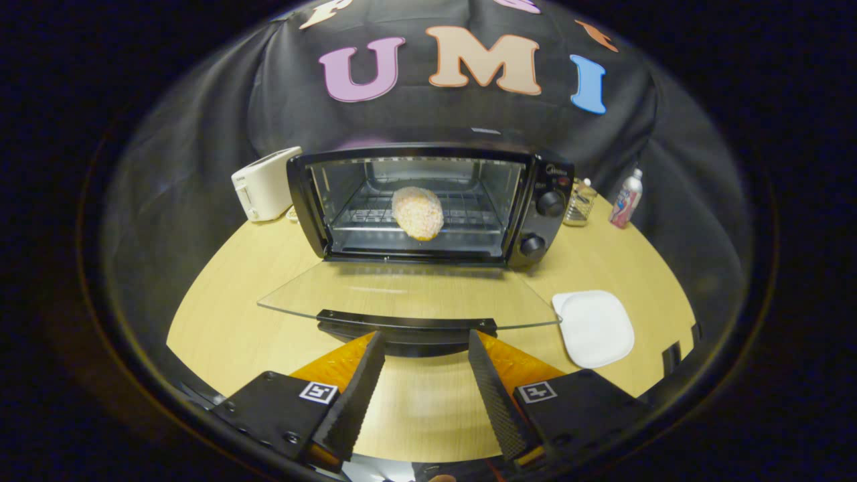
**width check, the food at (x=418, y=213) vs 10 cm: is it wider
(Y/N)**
N

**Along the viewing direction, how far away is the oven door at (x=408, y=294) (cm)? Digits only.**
28.6

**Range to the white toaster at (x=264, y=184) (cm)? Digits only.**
36.3

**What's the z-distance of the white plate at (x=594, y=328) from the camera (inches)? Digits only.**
8.8

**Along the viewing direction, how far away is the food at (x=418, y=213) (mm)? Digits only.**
242

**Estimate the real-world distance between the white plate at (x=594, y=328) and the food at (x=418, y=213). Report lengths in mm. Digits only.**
295

